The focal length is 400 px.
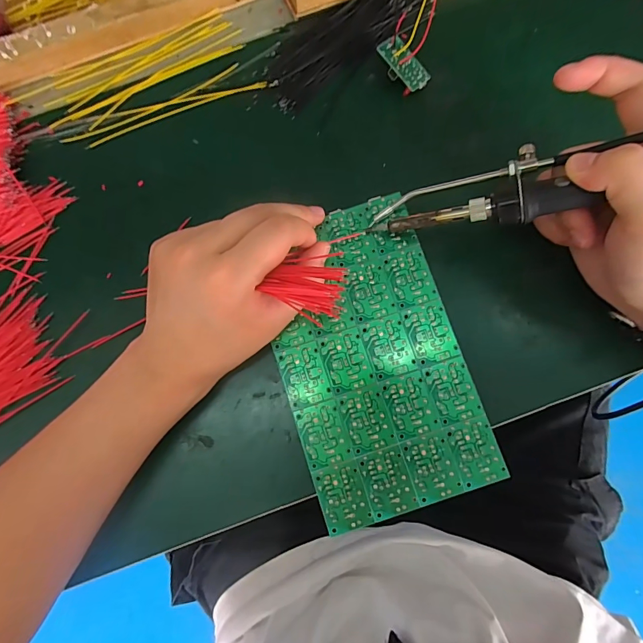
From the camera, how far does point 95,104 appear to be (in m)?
0.277

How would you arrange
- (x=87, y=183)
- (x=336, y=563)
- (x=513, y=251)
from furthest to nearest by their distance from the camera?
1. (x=336, y=563)
2. (x=87, y=183)
3. (x=513, y=251)

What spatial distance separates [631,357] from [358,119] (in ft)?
0.745

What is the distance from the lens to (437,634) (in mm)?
299

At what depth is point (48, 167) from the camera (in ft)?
0.884

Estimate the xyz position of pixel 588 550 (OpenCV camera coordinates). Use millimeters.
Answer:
(260, 222, 389)

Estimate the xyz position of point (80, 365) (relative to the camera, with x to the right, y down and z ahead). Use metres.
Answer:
(-0.150, 0.028, 0.249)

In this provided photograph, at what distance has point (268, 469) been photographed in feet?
0.774

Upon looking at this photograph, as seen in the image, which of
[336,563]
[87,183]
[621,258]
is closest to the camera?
[621,258]

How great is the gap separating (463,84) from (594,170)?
0.436 feet

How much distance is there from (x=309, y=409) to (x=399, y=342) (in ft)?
0.211

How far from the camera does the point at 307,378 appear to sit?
23.0cm

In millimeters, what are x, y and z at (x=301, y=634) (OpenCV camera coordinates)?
(-16, 249, 318)

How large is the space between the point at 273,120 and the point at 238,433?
207 millimetres

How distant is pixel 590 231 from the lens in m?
0.205

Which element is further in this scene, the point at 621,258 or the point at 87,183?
the point at 87,183

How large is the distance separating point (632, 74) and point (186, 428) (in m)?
0.295

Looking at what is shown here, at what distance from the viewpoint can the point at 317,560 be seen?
0.371 m

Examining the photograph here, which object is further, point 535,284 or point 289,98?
point 289,98

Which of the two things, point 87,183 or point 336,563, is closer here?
point 87,183

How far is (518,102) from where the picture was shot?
0.269 m

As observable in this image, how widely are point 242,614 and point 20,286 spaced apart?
1.094ft

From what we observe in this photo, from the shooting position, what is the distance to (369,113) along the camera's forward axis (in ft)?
0.883
